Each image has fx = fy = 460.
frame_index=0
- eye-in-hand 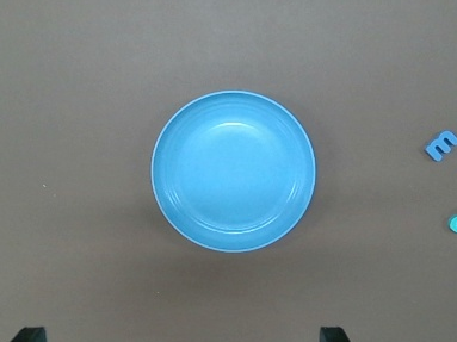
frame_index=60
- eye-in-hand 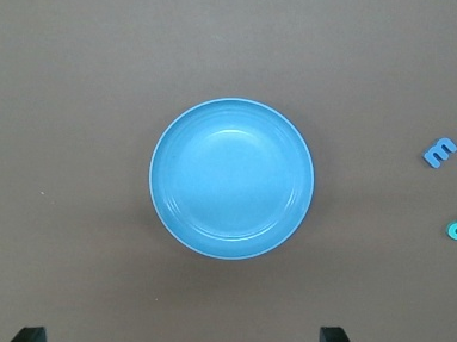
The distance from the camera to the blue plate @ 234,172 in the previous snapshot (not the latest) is 572mm.
